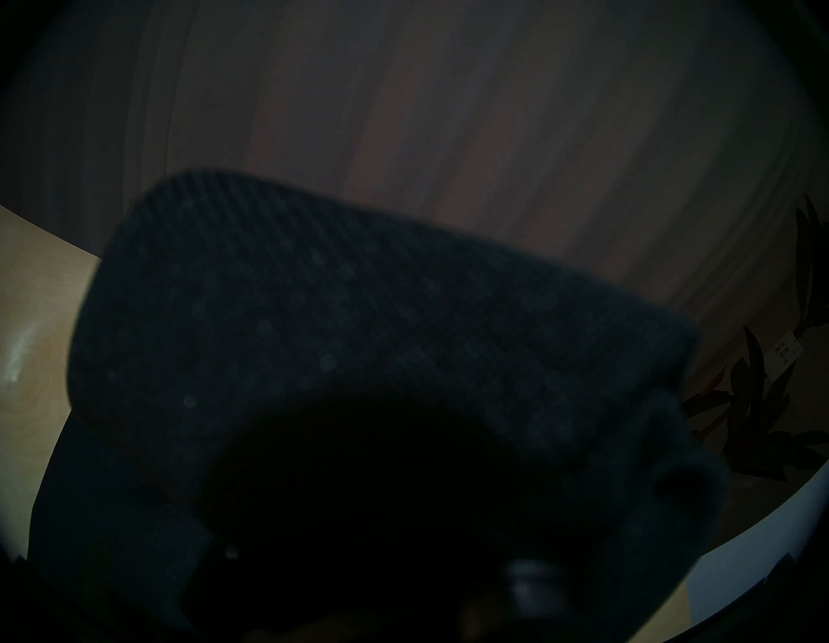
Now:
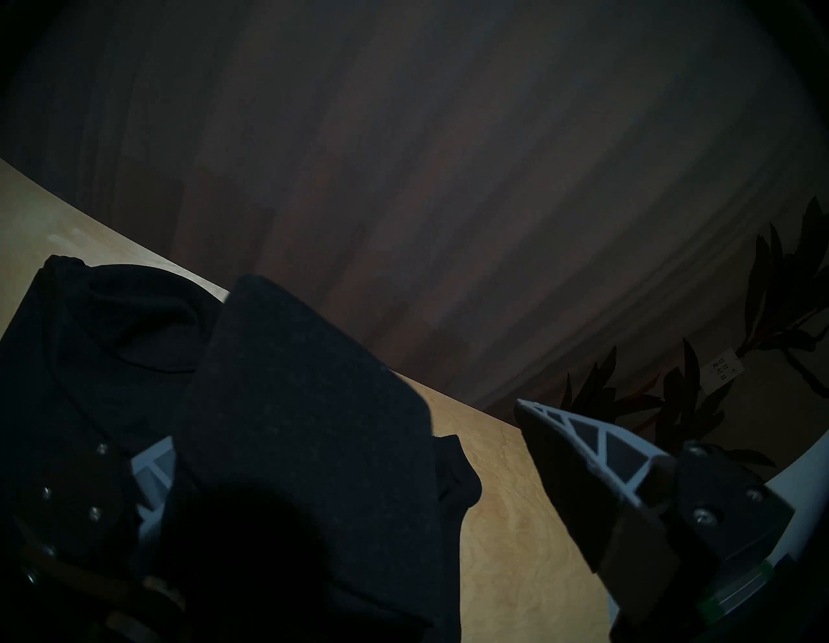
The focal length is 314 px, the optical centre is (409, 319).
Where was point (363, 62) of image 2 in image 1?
[387, 98]
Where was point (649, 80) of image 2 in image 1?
[667, 69]
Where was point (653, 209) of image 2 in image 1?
[695, 197]
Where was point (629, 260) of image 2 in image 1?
[679, 252]
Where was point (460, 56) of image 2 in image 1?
[480, 77]
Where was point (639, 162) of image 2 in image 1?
[673, 152]
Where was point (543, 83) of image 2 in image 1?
[565, 89]
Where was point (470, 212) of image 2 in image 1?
[510, 226]
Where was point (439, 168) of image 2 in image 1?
[474, 189]
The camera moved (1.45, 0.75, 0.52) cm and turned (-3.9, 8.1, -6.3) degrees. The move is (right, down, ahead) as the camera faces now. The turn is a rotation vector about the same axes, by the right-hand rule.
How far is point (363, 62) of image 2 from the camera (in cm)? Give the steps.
In image 1: (387, 98)
Lens distortion: too large to triangulate
Estimated depth ~ 57.6 cm
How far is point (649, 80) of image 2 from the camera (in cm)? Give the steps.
In image 1: (667, 69)
Lens distortion: too large to triangulate
Estimated depth ~ 52.5 cm
